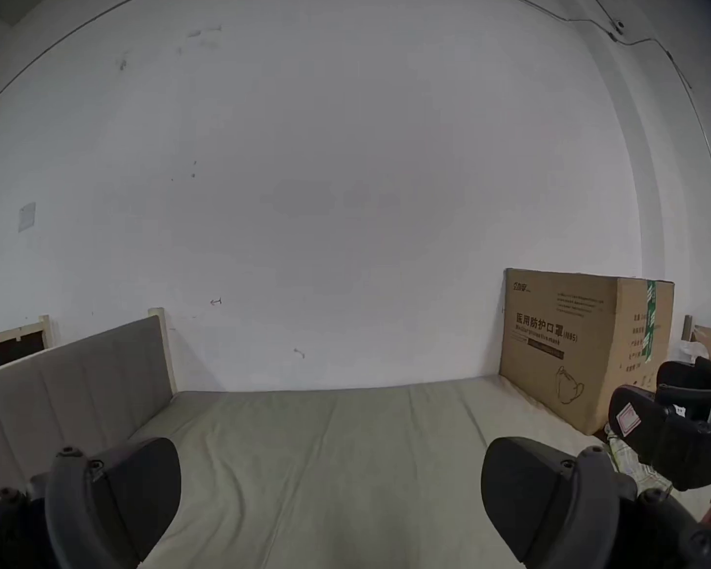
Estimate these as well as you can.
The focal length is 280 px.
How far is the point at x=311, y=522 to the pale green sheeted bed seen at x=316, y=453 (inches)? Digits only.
9.8
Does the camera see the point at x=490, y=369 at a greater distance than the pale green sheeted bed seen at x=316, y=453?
yes
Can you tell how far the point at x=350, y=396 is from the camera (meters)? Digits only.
1.022
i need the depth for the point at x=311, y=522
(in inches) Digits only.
16.0
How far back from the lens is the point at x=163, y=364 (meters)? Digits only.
0.915
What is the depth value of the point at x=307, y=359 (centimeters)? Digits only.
108.1
